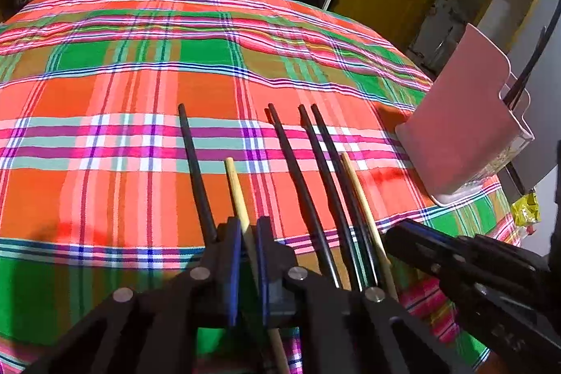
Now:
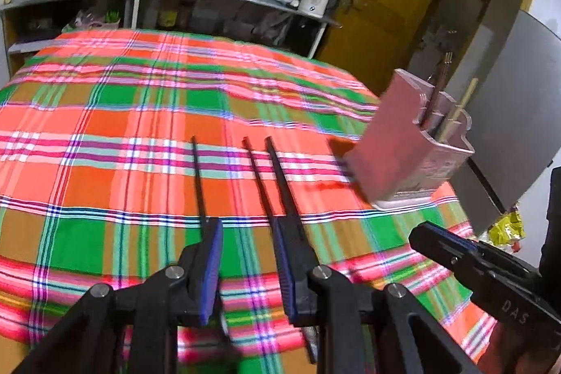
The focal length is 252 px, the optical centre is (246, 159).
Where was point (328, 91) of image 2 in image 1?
[362, 47]
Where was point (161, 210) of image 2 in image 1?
[139, 240]
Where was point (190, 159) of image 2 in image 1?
[186, 143]
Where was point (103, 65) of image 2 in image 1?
[73, 22]
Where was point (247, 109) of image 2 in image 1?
[267, 65]
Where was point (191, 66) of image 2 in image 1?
[188, 13]
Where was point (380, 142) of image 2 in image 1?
[449, 117]
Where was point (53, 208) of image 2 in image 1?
out of view
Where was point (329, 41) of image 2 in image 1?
[341, 0]
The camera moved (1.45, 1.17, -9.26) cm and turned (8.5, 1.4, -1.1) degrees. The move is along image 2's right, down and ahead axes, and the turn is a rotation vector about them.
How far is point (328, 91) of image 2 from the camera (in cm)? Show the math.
Match in image 1: (362, 47)
Lens distortion: too large to triangulate
Depth by eye ≈ 43.5 cm
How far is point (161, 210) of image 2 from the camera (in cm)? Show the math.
Match in image 1: (139, 240)
Lens distortion: too large to triangulate
Depth by eye ≈ 19.2 cm
